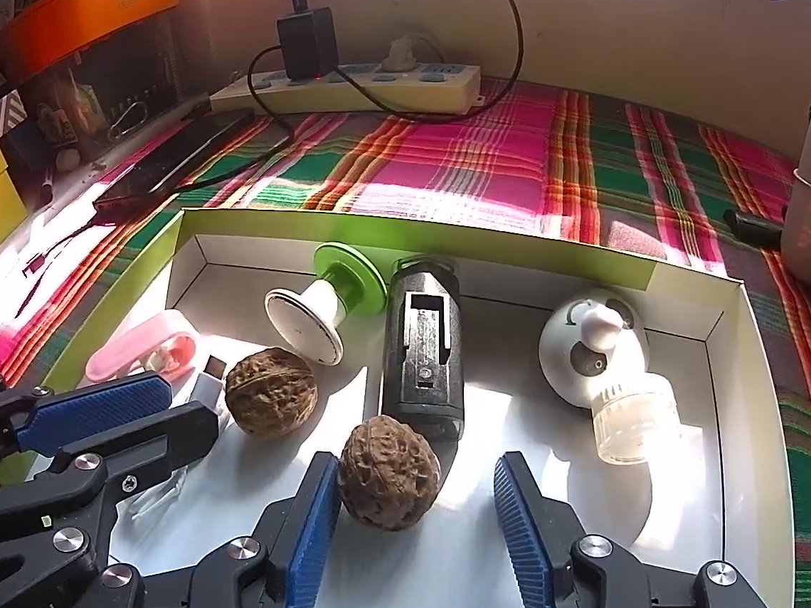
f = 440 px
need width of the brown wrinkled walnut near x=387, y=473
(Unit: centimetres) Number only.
2.7
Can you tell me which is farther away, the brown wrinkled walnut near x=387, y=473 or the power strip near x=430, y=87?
power strip
